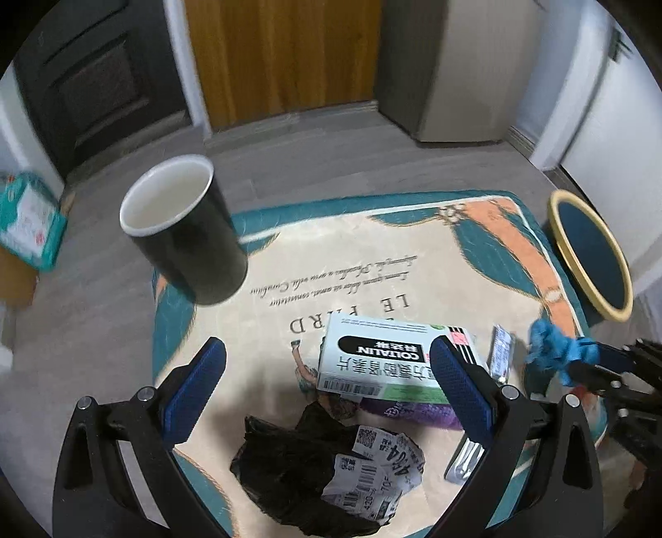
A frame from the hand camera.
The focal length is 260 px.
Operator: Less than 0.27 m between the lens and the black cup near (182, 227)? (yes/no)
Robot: Yes
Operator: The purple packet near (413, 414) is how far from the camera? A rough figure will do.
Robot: About 0.16 m
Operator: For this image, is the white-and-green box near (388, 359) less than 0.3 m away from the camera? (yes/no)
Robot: Yes
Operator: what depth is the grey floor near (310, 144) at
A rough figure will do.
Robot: About 0.75 m
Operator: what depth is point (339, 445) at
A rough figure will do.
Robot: About 0.14 m
